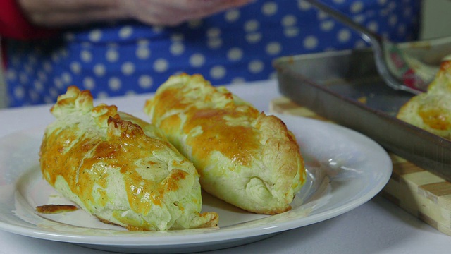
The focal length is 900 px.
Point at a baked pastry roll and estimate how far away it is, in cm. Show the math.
Pixel: (119, 168)
Opposite edges: (50, 124), (212, 226)
Size in the image = sqrt((212 - 50)**2 + (226 - 124)**2) = 191 px
Actual size ~ 12.0 cm
Depth = focal length * actual size / size in the image = 900 * 12.0 / 191 = 56.5 cm
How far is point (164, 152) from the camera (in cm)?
57.0
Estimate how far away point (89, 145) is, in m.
0.582
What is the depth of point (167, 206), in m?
0.534
